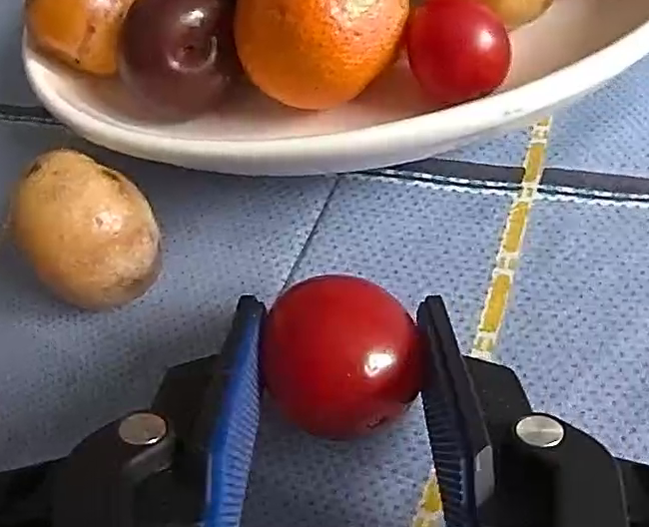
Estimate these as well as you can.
The camera sees pixel (129, 269) at a depth of 0.141 meters.
The camera sees pixel (210, 247) at a depth of 0.164 meters.
The camera sees pixel (312, 486) at a depth of 0.124 meters.
The camera sees pixel (150, 368) at a depth of 0.149 meters.
The camera sees pixel (247, 220) at a depth of 0.165 meters.
